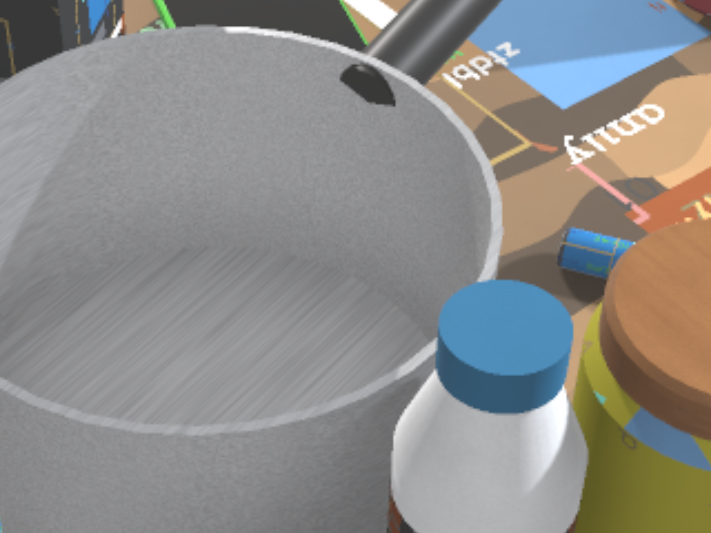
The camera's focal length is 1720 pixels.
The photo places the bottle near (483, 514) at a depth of 40 centimetres.
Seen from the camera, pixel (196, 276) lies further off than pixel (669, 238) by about 16 centimetres.
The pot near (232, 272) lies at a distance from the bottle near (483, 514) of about 21 centimetres.
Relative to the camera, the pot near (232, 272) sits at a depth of 60 centimetres.
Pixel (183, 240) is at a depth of 60 centimetres.
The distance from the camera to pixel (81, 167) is 56 centimetres.
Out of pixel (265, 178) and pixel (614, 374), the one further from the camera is pixel (265, 178).
